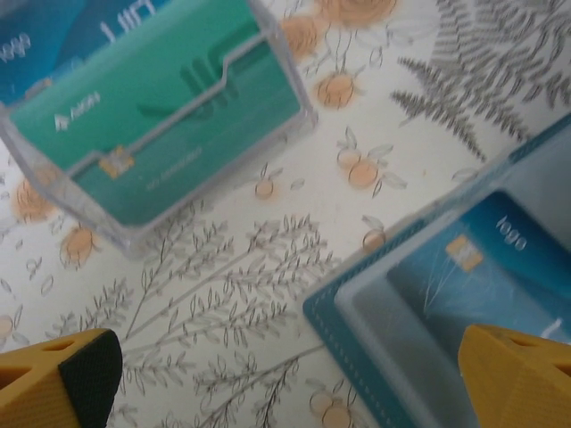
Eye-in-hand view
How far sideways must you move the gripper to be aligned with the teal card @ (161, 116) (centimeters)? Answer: I'd say 4.9 cm left.
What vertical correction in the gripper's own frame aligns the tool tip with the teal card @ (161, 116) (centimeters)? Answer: Move 4.8 cm up.
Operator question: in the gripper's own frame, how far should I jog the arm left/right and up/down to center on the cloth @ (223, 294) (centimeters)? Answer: The gripper should go 2.7 cm left and 2.1 cm down.
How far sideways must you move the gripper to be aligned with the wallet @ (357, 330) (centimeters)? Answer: I'd say 2.5 cm right.
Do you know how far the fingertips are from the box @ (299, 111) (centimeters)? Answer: The box @ (299, 111) is 10.0 cm away.
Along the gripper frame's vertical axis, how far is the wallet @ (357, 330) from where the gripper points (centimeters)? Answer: Shift 2.0 cm down.
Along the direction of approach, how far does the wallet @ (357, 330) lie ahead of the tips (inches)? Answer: Around 1.0 in forward.
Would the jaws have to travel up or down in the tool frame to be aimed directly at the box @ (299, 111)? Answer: In the tool frame, pointing straight at the box @ (299, 111) requires the gripper to move up.
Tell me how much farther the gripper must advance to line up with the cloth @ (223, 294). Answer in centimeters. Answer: 4.7 cm.
